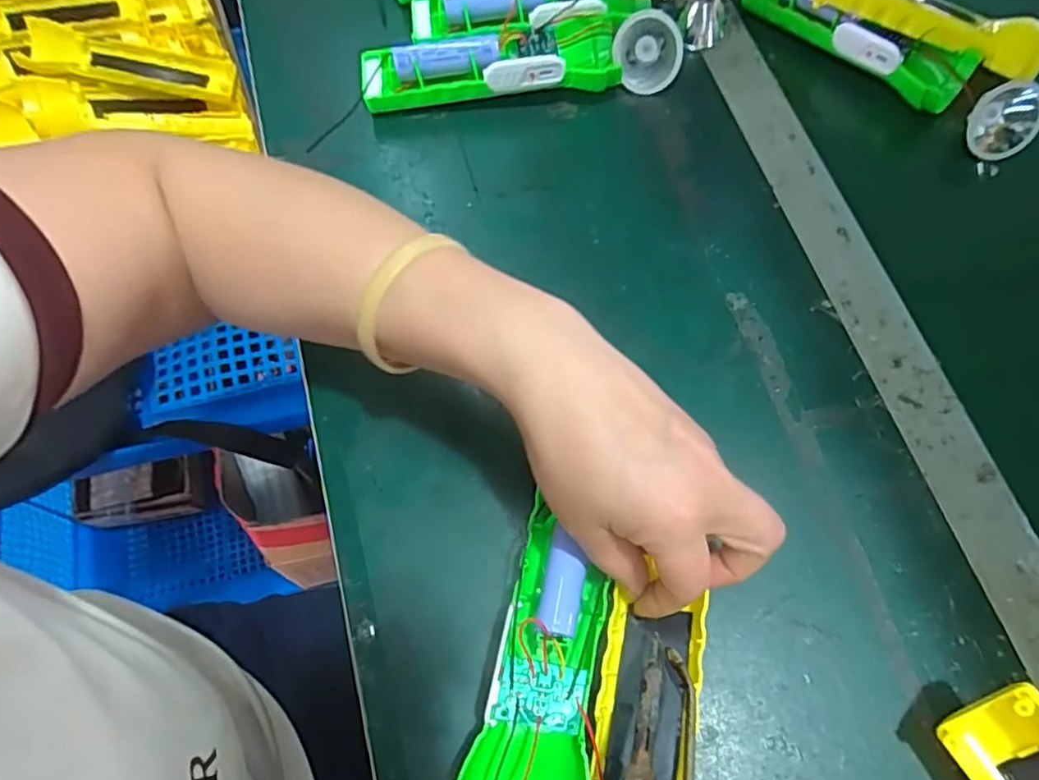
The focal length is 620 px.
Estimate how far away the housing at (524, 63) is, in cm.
40.2
